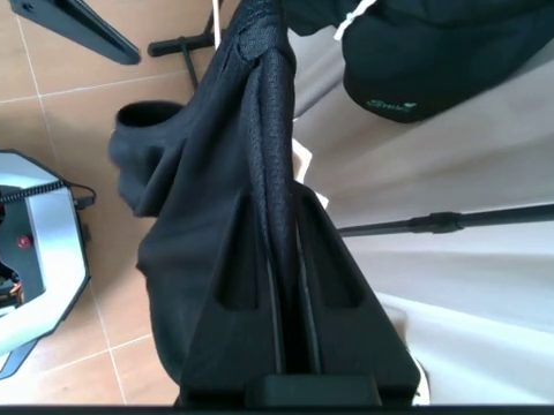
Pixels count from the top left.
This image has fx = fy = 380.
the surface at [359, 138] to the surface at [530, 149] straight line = 44 cm.
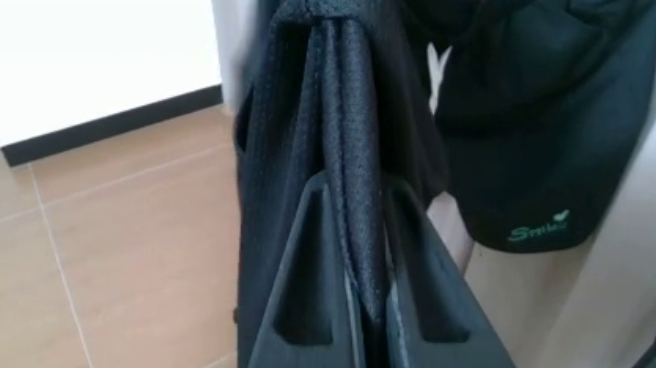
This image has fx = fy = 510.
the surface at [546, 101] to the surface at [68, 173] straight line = 162 cm.
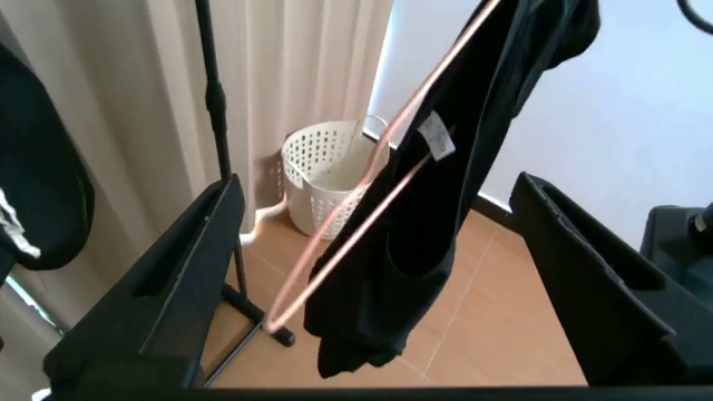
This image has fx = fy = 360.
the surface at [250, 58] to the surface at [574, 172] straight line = 117 cm.
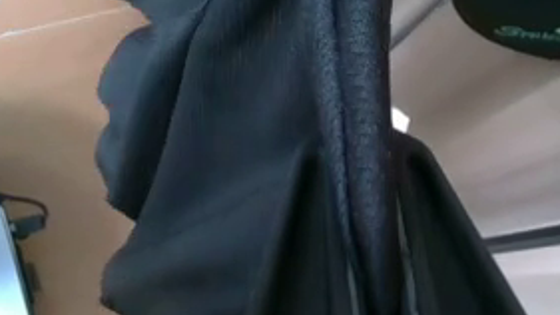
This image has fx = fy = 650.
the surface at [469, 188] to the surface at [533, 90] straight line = 39 cm.
